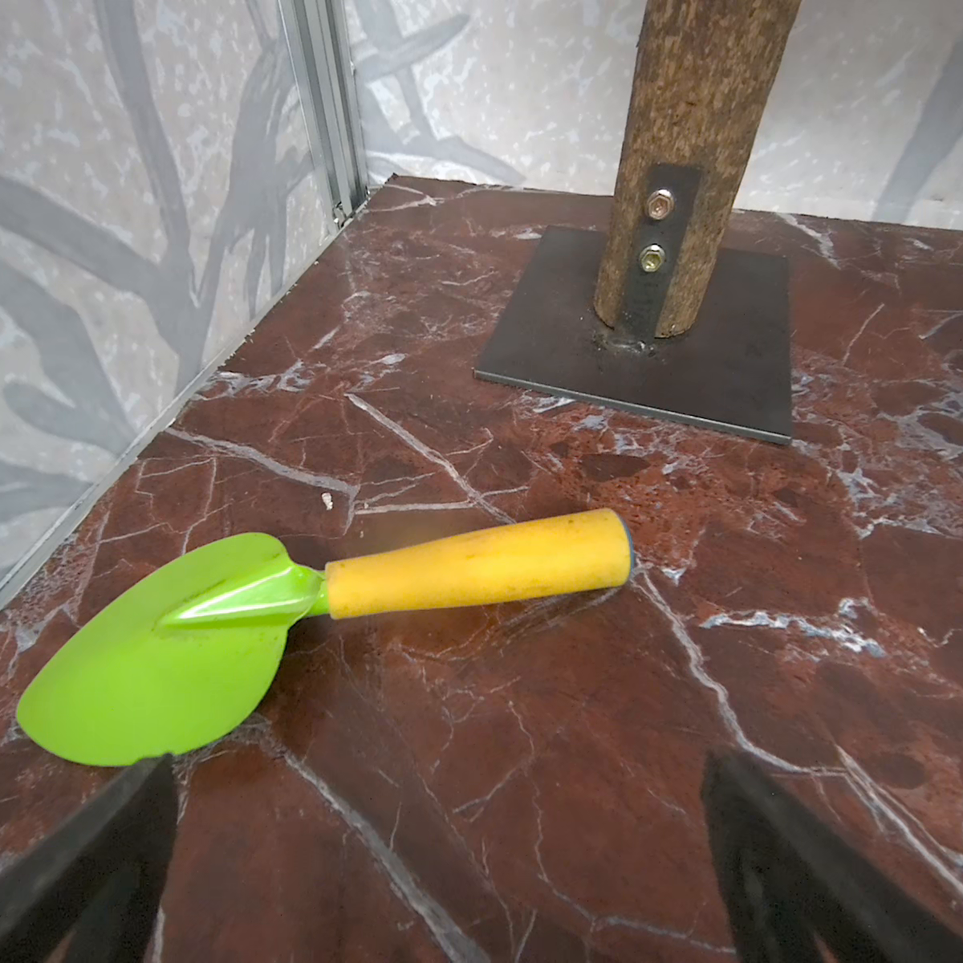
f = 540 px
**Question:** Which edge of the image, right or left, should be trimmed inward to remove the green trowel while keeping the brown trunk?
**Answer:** left

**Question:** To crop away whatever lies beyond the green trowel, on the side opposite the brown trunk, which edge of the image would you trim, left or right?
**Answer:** left

